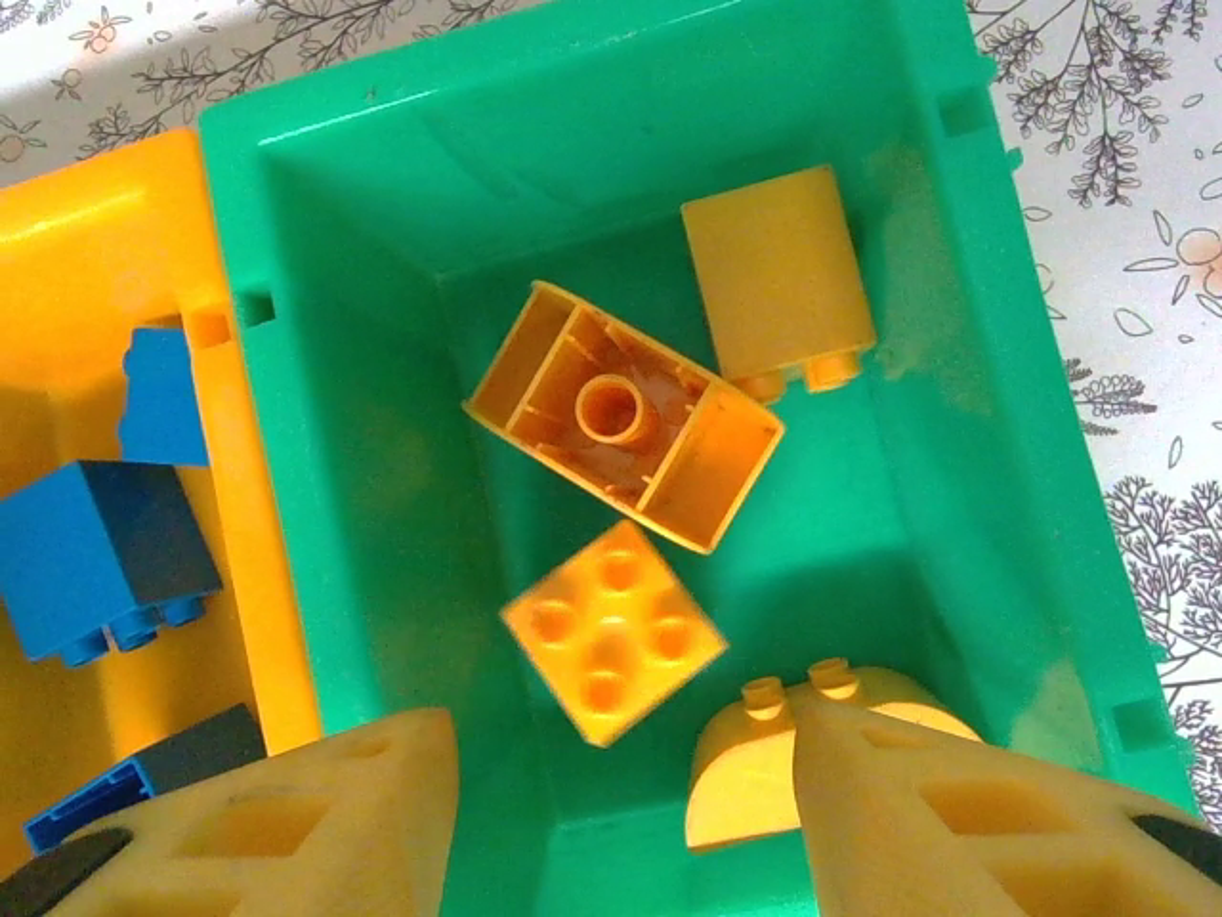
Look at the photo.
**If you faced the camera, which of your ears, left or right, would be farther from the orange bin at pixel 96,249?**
left

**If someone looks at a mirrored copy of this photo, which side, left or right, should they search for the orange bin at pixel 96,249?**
right

